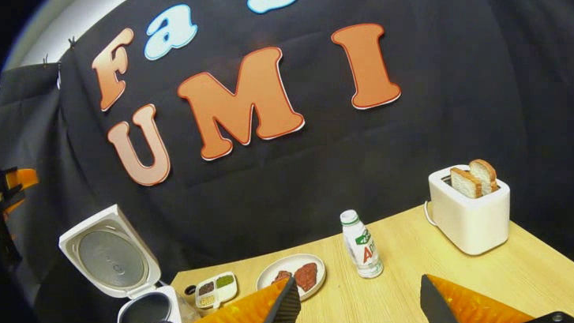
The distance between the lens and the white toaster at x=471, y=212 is 36 cm.
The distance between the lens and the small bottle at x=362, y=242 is 47 cm.
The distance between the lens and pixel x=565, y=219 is 44 cm.
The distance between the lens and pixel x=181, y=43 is 75 cm.
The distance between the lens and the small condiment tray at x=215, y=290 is 67 cm.
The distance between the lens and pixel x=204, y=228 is 94 cm.
